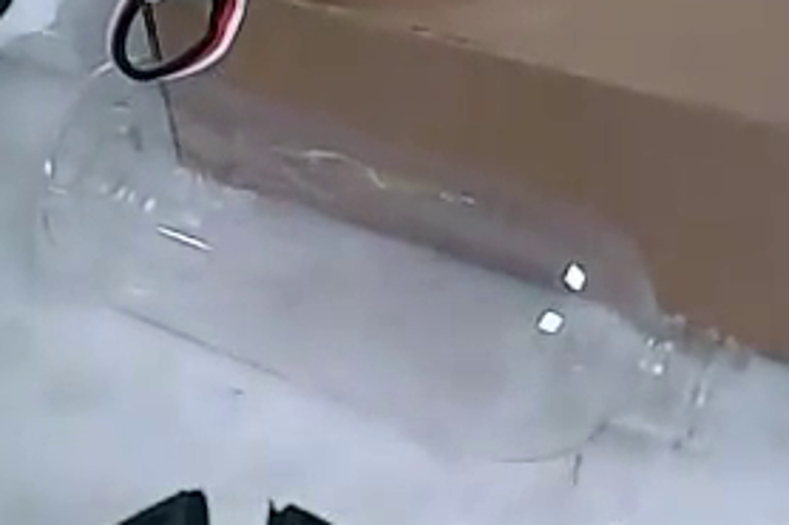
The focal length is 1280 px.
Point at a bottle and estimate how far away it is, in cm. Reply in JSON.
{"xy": [486, 324], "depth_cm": 22.2}
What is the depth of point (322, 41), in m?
0.203
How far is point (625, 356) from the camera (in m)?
0.216
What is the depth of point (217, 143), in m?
0.242
